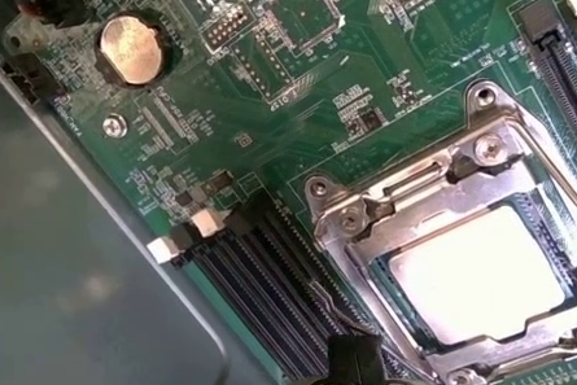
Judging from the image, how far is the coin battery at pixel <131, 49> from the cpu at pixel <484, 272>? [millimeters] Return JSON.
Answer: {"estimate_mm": 125}
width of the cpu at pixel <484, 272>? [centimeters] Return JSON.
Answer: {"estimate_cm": 4.2}
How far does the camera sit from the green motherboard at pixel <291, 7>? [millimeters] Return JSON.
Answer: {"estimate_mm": 141}
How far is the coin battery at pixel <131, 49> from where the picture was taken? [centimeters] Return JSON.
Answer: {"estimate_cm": 15.1}
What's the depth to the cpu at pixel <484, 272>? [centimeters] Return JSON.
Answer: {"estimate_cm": 15.4}
